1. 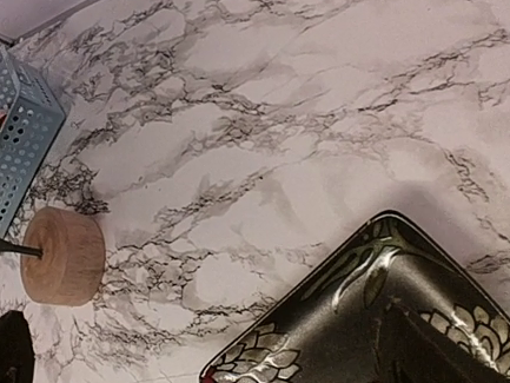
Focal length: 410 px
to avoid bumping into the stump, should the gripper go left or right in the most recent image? right
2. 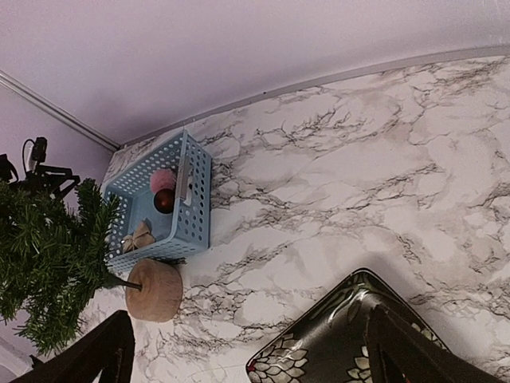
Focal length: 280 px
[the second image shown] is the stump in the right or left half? left
